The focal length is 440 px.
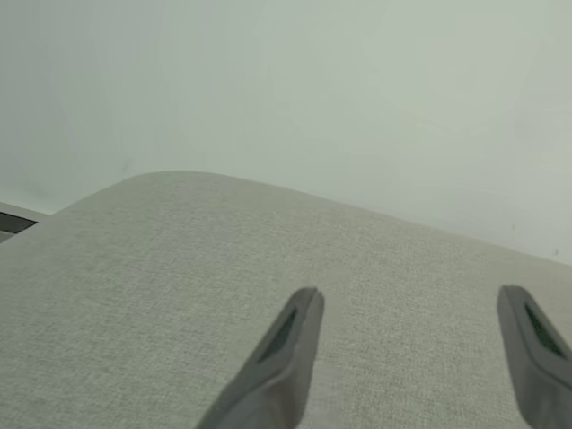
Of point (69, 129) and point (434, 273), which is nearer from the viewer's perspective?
point (434, 273)

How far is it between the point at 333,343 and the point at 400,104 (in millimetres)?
425

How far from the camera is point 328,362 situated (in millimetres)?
238

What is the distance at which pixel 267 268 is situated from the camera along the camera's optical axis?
0.315 metres

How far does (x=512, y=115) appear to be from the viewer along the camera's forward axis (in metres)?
0.540

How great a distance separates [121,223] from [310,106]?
1.120 feet

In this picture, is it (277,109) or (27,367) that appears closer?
(27,367)

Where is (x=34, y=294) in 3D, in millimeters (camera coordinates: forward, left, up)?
(290, 142, -47)

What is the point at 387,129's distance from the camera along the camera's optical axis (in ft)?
1.998

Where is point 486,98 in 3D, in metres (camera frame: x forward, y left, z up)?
(0.544, -0.260, 0.156)

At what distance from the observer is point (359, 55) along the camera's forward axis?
58.0 centimetres

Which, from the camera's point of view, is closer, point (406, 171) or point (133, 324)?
point (133, 324)

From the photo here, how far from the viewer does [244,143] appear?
68.7cm

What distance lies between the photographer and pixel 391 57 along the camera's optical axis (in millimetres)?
567

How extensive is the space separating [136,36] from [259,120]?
192 mm

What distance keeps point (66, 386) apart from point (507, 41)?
55.4 centimetres

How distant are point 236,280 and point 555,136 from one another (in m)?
0.472

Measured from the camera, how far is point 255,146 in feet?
2.246

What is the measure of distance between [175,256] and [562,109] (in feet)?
1.625

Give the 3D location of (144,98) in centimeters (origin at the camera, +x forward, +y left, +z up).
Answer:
(70.1, 19.6, 16.6)

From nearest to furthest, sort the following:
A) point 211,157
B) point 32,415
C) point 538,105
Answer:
point 32,415
point 538,105
point 211,157

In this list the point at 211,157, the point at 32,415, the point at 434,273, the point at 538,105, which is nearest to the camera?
the point at 32,415

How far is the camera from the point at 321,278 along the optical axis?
0.305 metres
